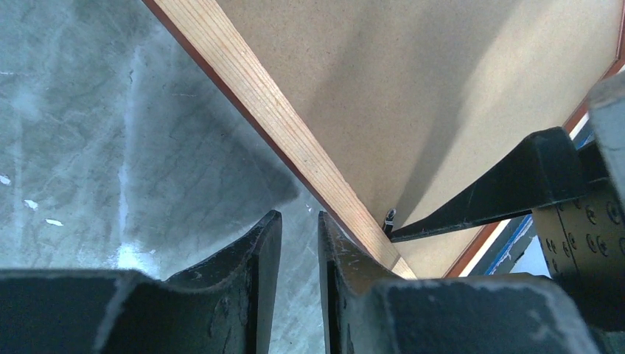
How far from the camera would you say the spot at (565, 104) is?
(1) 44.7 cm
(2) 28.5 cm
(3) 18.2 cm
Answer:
2
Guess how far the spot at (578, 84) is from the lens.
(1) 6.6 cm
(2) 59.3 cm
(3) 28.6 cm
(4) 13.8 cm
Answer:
3
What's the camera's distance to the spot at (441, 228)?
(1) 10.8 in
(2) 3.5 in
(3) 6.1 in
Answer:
3
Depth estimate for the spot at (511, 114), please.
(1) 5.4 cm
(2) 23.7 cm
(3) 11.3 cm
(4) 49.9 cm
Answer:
2
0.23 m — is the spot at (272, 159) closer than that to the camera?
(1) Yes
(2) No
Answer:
1
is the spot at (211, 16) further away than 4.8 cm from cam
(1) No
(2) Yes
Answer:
2
